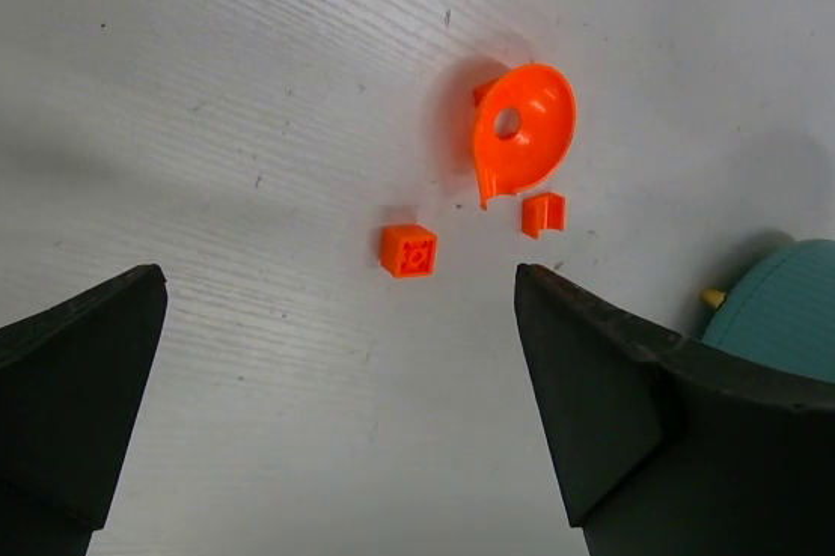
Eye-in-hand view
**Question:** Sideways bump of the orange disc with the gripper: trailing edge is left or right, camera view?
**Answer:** left

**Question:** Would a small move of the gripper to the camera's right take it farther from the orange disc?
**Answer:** no

